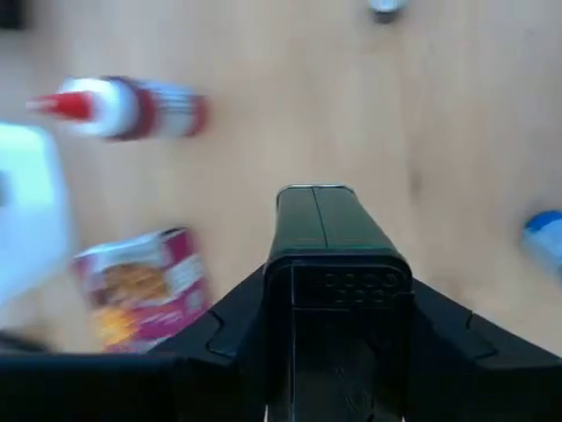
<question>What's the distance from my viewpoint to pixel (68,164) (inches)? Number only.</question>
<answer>12.3</answer>
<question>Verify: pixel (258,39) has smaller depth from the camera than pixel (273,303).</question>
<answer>Nope.</answer>
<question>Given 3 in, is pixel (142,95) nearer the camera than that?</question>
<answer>Nope.</answer>
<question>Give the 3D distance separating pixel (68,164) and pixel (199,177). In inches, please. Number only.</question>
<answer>4.6</answer>
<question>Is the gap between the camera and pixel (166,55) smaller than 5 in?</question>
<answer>Nope.</answer>
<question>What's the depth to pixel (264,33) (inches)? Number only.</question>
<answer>9.8</answer>
